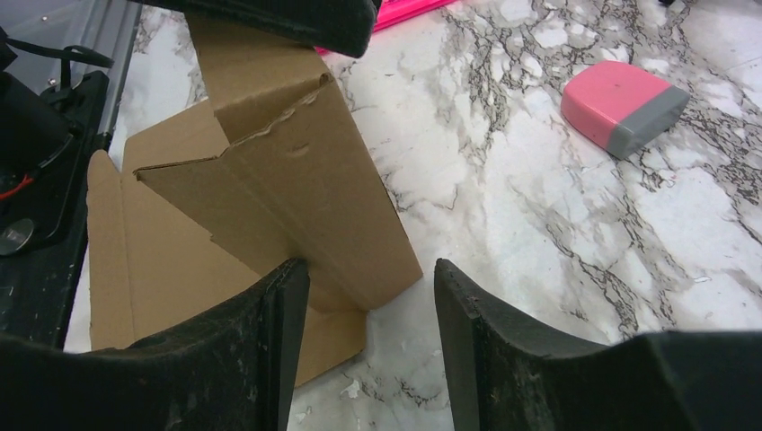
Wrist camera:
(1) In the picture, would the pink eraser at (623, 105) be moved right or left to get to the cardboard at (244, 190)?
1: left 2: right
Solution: 1
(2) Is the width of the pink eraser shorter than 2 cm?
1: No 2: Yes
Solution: 1
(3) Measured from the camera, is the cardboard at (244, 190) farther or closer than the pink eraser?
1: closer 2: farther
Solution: 1
